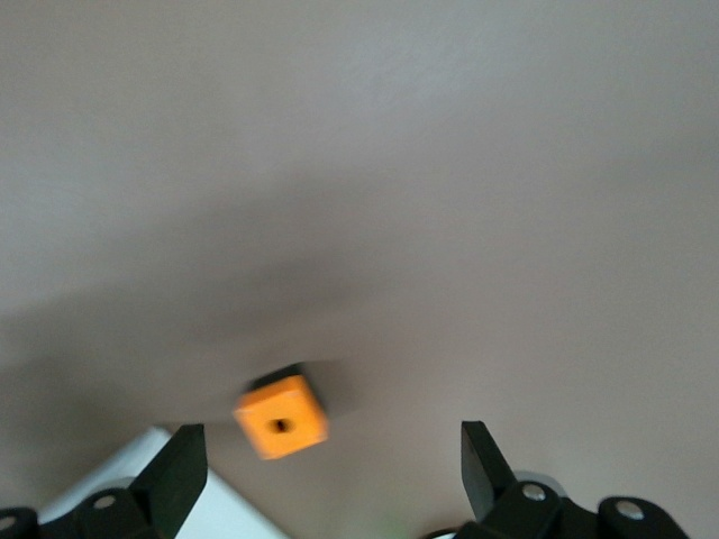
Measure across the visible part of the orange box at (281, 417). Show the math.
Actual size ≈ 9.9 cm
Edges: (263, 378), (296, 450)
Size in the image = √((296 - 263)² + (450 - 378)²) = 79 px
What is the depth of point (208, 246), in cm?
49.4
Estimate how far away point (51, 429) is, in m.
0.56
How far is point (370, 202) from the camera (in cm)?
48.4
